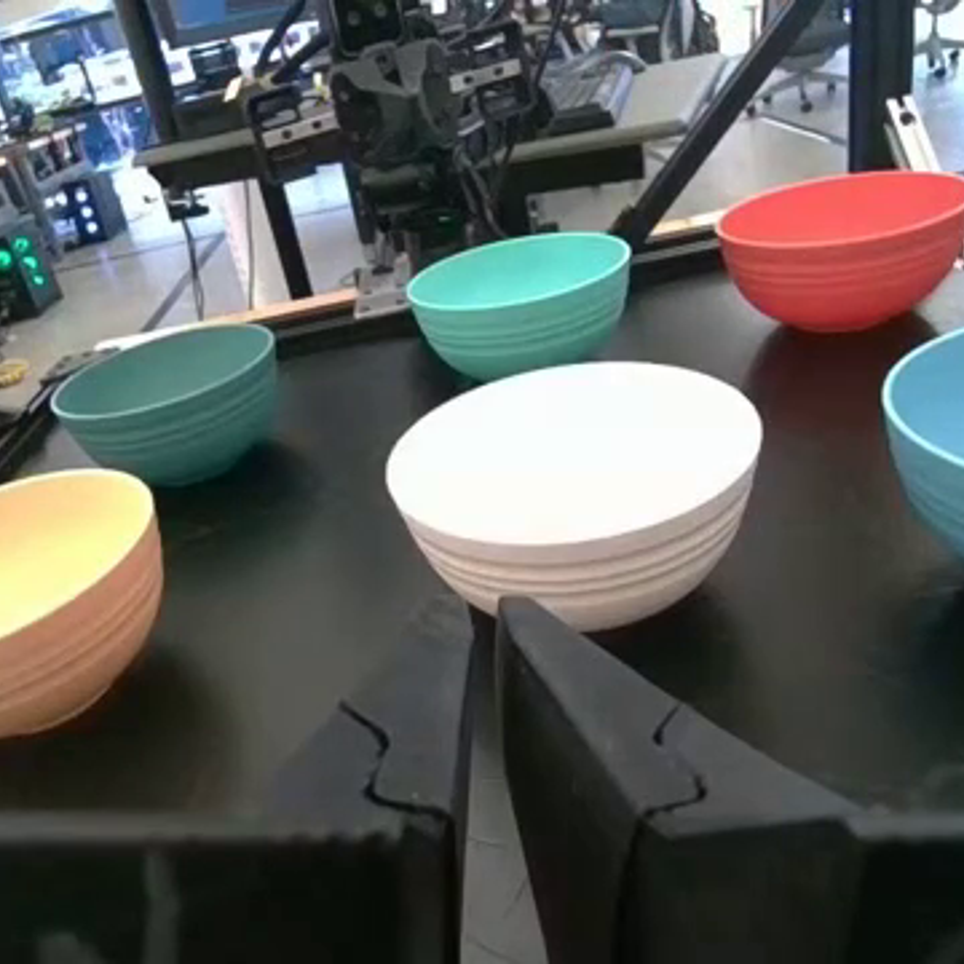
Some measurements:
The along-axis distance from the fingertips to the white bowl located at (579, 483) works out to 0.290m.
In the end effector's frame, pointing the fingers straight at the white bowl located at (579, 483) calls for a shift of 0.072m right and 0.081m down.
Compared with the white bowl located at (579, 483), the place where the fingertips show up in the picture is lower.
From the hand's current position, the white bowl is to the right.
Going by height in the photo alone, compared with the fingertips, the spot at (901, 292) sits higher.
